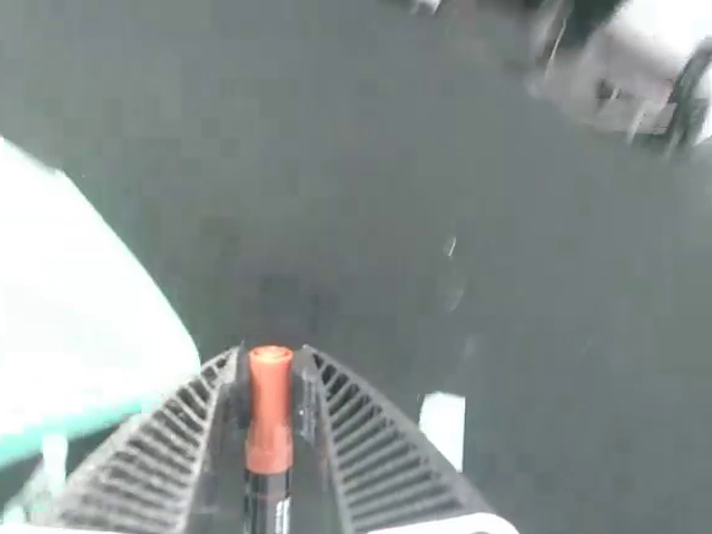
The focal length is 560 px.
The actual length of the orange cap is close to 1.2in.
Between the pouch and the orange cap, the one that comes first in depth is the orange cap.
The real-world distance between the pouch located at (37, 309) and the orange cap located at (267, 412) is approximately 7.0in.
